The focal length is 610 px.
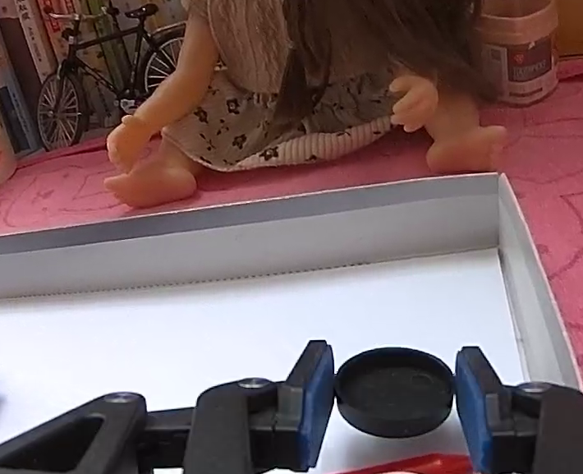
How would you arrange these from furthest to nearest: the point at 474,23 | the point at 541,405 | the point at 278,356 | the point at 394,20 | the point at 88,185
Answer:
the point at 88,185 → the point at 474,23 → the point at 394,20 → the point at 278,356 → the point at 541,405

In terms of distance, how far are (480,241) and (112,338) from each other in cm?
15.4

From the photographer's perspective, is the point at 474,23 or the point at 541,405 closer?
the point at 541,405

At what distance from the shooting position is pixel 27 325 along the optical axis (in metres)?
0.27

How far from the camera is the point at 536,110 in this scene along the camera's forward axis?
32.8 centimetres

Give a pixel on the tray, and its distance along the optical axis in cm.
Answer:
(236,237), 24.9 cm

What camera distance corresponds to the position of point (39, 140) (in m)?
0.48

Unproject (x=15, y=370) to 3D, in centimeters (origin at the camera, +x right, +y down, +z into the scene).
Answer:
(-12.1, 5.7, 24.3)

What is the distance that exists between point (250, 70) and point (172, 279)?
0.464ft

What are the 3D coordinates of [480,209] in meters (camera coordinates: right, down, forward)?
(0.071, -0.010, 0.224)

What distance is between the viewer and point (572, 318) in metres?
0.20

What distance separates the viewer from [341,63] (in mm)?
301

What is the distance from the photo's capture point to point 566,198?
0.25 metres

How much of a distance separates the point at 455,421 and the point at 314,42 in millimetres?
204

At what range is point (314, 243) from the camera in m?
0.24

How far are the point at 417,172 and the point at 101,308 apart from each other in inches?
6.51

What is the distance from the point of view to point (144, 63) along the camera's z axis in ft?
1.42

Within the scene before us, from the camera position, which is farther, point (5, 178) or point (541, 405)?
point (5, 178)

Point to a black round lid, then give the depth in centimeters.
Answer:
[396, 385], 14.9 centimeters
